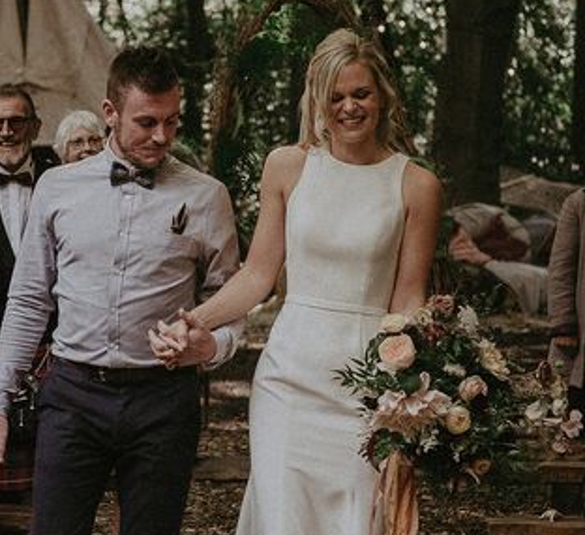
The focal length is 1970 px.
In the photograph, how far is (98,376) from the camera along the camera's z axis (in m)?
6.34

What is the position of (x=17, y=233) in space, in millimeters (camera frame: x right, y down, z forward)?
(-1230, -152, 8787)

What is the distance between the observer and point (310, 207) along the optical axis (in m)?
6.60

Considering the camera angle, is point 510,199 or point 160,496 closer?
point 160,496

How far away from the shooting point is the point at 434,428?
6127 mm

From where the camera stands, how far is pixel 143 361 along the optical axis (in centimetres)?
631

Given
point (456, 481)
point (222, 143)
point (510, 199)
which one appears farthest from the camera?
point (510, 199)

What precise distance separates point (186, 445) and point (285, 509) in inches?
15.9

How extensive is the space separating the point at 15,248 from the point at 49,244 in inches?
87.1

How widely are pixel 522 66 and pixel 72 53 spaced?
14192mm

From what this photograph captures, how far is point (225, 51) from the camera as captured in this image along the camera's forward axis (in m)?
12.9

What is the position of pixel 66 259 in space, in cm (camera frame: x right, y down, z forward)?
(-74, -3, 647)

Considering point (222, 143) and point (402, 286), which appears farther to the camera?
point (222, 143)

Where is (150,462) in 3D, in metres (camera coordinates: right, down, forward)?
(-0.45, 0.63, 6.30)

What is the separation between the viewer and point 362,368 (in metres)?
6.26

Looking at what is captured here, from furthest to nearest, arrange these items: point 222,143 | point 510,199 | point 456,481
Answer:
point 510,199, point 222,143, point 456,481

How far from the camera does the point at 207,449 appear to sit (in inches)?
565

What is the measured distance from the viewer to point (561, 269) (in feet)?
33.8

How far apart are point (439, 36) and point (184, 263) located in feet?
79.3

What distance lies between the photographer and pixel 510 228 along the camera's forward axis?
2278cm

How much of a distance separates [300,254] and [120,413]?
84cm

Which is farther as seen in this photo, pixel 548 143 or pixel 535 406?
pixel 548 143

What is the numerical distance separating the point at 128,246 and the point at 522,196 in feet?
66.8
